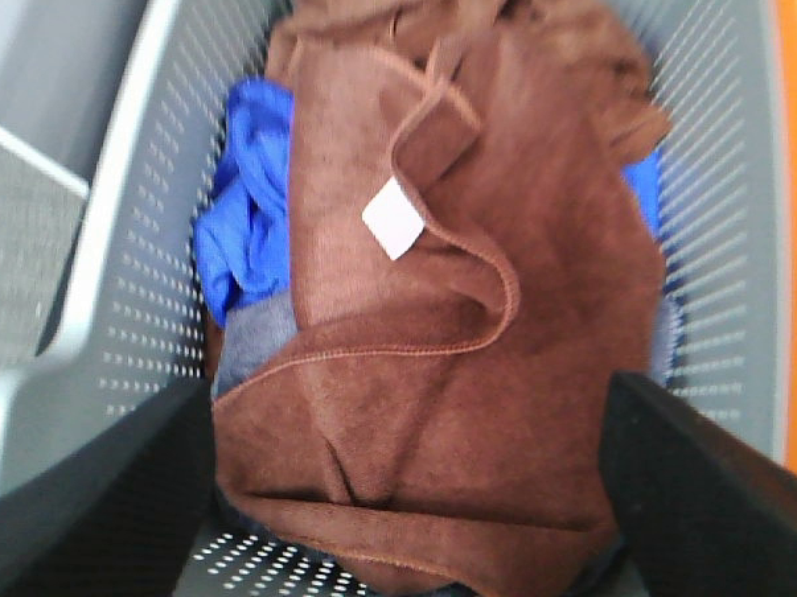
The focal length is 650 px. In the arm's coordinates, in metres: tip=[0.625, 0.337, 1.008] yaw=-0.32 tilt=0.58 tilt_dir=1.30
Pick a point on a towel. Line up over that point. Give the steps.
Towel: at (435, 358)
Where the gripper would land: (408, 407)
Offset right in the image ≈ 0.011 m
Offset up in the image ≈ 0.021 m
Image right, in the arm's axes = (cos(yaw), sin(yaw)) = (cos(-0.32), sin(-0.32)) = (0.949, -0.315)
Image up, in the arm's axes = (-sin(yaw), cos(yaw)) = (0.315, 0.949)
Move = offset right × image right + offset up × image up = 0.011 × (0.949, -0.315) + 0.021 × (0.315, 0.949) = (0.017, 0.016) m
Target = tip + move = (0.625, 0.337) + (0.017, 0.016) = (0.642, 0.353) m
Length of the move = √(0.017² + 0.016²) = 0.023 m
Lined up already (within 0.02 m)? 0.023 ≥ 0.02, so no
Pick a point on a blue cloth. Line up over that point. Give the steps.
Blue cloth: at (250, 215)
Where the gripper would land: (408, 407)
Offset right in the image ≈ -0.087 m
Offset up in the image ≈ 0.099 m
Image right, in the arm's axes = (cos(yaw), sin(yaw)) = (cos(-0.32), sin(-0.32)) = (0.949, -0.315)
Image up, in the arm's axes = (-sin(yaw), cos(yaw)) = (0.315, 0.949)
Move = offset right × image right + offset up × image up = -0.087 × (0.949, -0.315) + 0.099 × (0.315, 0.949) = (-0.051, 0.121) m
Target = tip + move = (0.625, 0.337) + (-0.051, 0.121) = (0.574, 0.458) m
Length of the move = √((-0.051)² + 0.121²) = 0.131 m
Lined up already (within 0.02 m)? 0.131 ≥ 0.02, so no
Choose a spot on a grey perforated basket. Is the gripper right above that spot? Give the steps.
Grey perforated basket: at (144, 227)
Where the gripper would land: (408, 407)
Offset right in the image ≈ -0.117 m
Offset up in the image ≈ 0.075 m
Image right, in the arm's axes = (cos(yaw), sin(yaw)) = (cos(-0.32), sin(-0.32)) = (0.949, -0.315)
Image up, in the arm's axes = (-sin(yaw), cos(yaw)) = (0.315, 0.949)
Move = offset right × image right + offset up × image up = -0.117 × (0.949, -0.315) + 0.075 × (0.315, 0.949) = (-0.087, 0.108) m
Target = tip + move = (0.625, 0.337) + (-0.087, 0.108) = (0.538, 0.445) m
Length of the move = √((-0.087)² + 0.108²) = 0.139 m
Lined up (within 0.02 m)? 0.139 ≥ 0.02, so no
